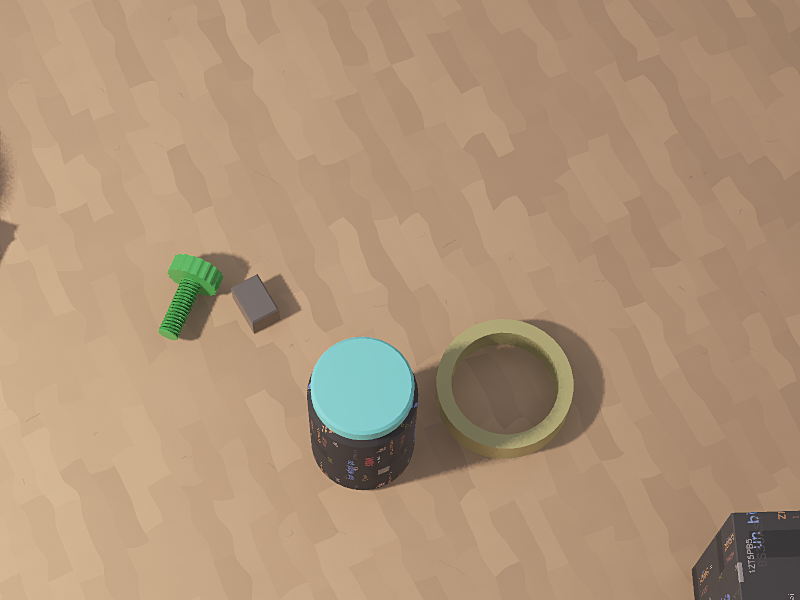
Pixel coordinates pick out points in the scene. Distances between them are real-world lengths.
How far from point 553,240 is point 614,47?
17.2cm

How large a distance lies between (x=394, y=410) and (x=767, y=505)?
293mm

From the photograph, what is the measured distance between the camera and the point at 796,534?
111.9 cm

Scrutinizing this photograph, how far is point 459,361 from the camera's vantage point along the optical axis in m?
1.308

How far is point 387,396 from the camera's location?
1173mm

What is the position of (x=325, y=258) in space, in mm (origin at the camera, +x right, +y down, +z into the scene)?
(-55, -31, 1345)

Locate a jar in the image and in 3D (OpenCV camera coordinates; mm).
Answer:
(362,413), at (-24, 73, 1169)

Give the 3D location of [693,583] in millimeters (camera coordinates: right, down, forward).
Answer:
(202, 195, 1256)

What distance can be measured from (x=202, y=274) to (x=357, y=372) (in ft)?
0.585

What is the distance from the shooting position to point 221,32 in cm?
141.5

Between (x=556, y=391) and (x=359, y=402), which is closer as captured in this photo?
(x=359, y=402)

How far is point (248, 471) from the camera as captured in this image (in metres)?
1.284

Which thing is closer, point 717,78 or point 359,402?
point 359,402

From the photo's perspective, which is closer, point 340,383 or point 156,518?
point 340,383

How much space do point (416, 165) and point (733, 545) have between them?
0.406 meters

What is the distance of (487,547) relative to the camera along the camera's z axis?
126.6 centimetres

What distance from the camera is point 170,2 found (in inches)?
56.05

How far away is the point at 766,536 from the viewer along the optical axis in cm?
111.8
